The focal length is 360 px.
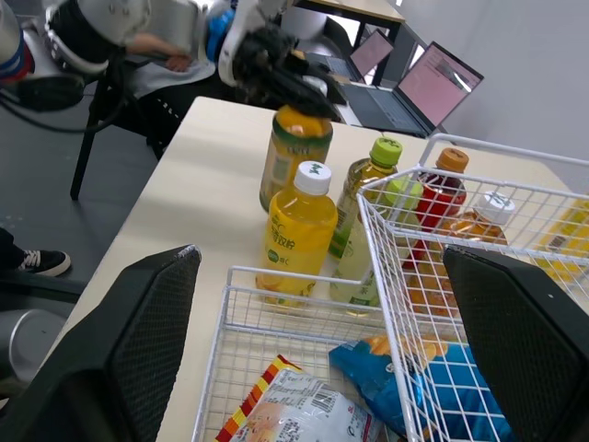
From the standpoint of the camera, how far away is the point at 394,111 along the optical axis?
3.856ft

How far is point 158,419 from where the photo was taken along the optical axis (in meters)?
0.07

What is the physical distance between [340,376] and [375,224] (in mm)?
156

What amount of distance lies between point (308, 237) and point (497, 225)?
0.18 meters

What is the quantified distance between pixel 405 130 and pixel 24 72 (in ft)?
3.15

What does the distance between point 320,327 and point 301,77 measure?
0.25 meters

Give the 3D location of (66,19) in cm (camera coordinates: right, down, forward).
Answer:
(-20.2, -17.9, 31.3)

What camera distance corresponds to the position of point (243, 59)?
0.33 m

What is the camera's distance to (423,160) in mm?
231

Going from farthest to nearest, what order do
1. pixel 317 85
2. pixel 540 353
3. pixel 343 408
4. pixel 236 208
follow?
pixel 236 208 > pixel 317 85 > pixel 343 408 > pixel 540 353

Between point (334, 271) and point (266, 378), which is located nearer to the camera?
point (266, 378)

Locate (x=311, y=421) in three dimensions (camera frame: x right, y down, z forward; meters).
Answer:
(0.010, 0.135, 0.243)

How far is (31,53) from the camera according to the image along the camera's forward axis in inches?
12.71

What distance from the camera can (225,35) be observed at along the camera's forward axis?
335 millimetres

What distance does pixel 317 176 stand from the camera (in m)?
0.30

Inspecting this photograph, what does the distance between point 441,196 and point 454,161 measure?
75 mm

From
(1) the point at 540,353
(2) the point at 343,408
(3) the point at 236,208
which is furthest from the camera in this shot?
(3) the point at 236,208

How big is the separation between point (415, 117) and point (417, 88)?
12.0 centimetres

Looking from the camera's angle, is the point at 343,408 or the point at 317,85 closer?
the point at 343,408

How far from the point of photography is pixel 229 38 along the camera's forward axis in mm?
330

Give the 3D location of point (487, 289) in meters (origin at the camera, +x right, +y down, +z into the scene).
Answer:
(0.043, 0.015, 0.081)

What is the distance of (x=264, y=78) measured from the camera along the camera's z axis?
340 millimetres
